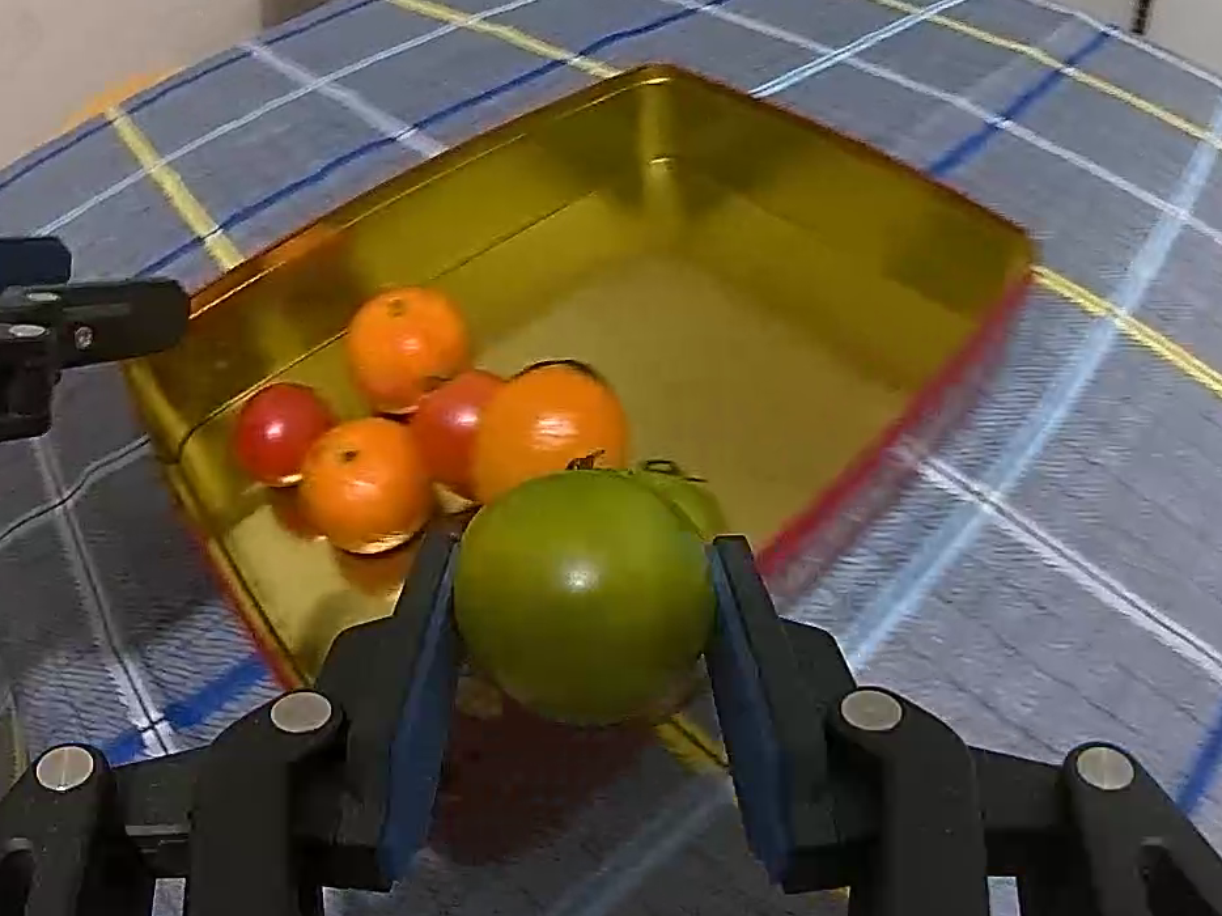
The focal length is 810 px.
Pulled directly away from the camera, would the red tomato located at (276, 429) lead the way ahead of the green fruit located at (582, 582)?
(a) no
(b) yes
b
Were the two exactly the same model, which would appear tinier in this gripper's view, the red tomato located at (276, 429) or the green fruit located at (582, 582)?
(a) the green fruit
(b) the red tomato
b
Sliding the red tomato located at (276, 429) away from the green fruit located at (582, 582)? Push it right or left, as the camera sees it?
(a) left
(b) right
a
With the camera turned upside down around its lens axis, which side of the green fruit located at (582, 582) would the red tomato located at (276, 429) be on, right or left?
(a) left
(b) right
b
